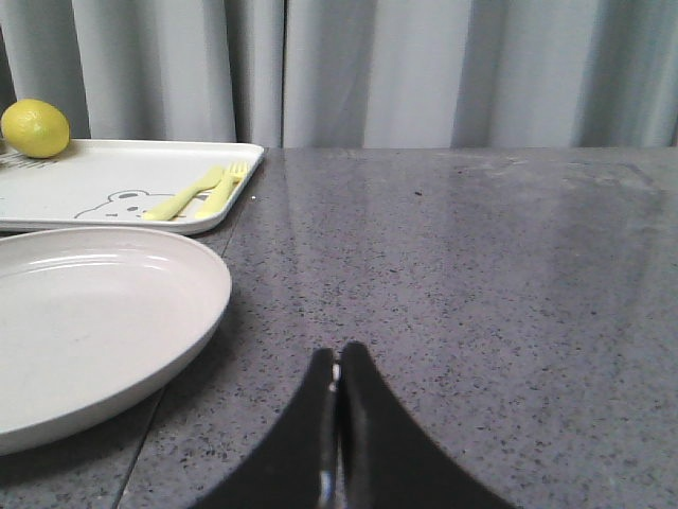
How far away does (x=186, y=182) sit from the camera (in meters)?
0.545

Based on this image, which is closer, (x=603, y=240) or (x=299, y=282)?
(x=299, y=282)

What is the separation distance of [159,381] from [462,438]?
13.2 cm

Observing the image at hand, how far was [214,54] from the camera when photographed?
0.662m

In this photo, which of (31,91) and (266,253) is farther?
(31,91)

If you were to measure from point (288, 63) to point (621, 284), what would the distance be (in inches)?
18.81

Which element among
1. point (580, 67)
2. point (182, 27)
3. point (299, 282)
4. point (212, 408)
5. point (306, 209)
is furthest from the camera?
point (580, 67)

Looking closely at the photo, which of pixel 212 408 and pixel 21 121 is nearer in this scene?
pixel 212 408

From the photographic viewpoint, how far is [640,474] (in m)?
0.208

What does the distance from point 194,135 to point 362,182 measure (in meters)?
0.274

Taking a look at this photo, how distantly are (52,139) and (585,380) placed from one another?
589 mm

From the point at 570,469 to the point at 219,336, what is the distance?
184mm

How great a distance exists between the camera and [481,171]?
0.619 metres

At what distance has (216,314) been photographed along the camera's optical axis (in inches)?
10.29

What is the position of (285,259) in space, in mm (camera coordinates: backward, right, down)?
(-388, -37, 13)

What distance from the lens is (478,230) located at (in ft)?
1.461

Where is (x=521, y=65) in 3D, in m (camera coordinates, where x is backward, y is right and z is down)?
(-0.703, 0.249, -0.236)

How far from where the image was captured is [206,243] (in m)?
0.413

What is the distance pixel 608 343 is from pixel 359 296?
0.145m

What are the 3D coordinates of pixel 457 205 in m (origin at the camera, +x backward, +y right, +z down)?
(-0.506, 0.118, -0.036)

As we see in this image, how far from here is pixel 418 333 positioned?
29.8 cm

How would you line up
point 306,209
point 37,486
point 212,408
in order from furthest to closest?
point 306,209
point 212,408
point 37,486

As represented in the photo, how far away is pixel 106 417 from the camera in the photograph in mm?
214
